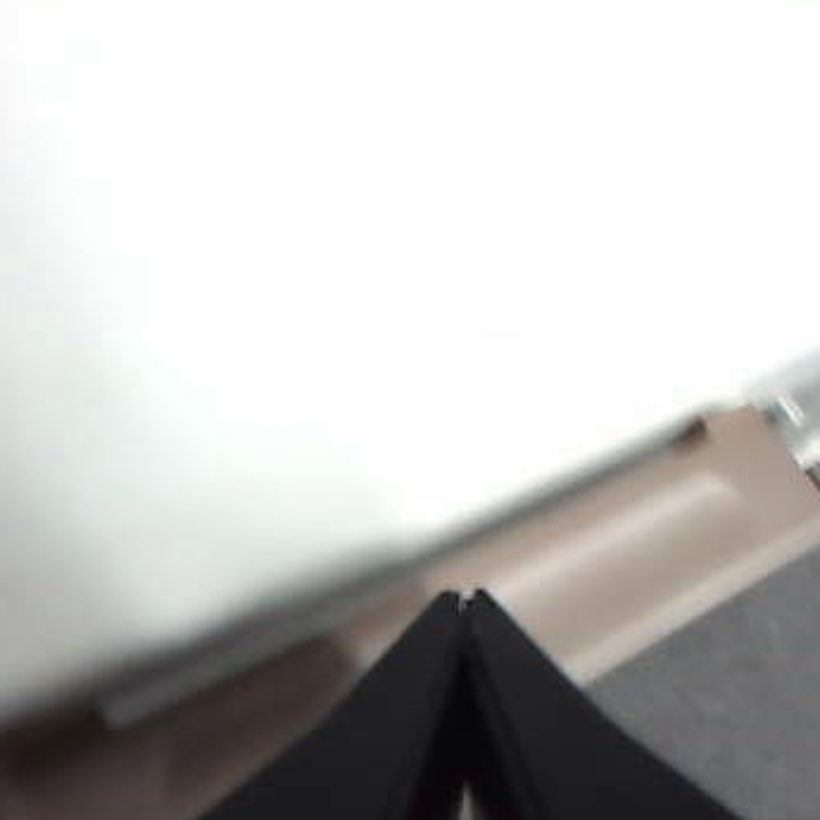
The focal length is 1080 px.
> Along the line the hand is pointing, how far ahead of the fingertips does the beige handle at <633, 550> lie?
0.049 meters
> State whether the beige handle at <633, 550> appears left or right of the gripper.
right
